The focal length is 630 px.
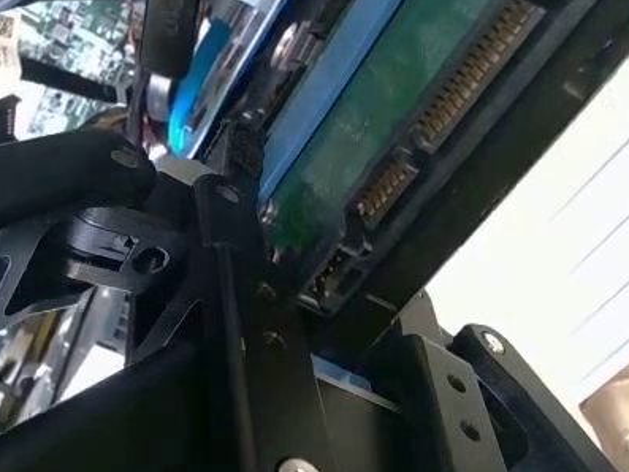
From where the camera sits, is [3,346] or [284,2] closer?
[284,2]

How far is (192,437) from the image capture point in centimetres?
7.2

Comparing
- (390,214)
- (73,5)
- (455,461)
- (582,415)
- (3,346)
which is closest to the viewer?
(455,461)

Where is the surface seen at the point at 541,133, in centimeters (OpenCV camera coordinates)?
(3.2, -1.4, 9.0)

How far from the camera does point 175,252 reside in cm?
10.5

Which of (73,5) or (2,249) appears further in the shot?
(73,5)

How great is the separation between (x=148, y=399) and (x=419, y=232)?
0.049 m

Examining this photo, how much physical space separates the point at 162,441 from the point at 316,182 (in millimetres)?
62

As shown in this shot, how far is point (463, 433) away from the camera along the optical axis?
0.285ft

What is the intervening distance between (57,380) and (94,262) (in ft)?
0.534

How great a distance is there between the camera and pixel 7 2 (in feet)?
0.369

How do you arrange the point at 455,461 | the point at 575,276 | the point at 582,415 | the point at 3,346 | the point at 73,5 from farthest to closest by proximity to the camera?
the point at 582,415, the point at 575,276, the point at 3,346, the point at 73,5, the point at 455,461

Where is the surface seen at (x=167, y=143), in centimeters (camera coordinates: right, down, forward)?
(-5.6, -3.5, 23.2)

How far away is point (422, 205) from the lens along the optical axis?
0.323ft

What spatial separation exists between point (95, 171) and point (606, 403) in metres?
0.626

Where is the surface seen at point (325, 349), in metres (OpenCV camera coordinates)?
(0.002, 0.020, 0.112)

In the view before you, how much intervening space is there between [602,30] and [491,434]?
0.056 m

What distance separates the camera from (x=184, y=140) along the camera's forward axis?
0.704ft

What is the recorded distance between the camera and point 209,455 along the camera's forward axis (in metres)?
0.070

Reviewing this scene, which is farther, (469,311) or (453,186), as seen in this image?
(469,311)

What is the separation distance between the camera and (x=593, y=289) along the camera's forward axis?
1.387 feet

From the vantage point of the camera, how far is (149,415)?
0.071 meters
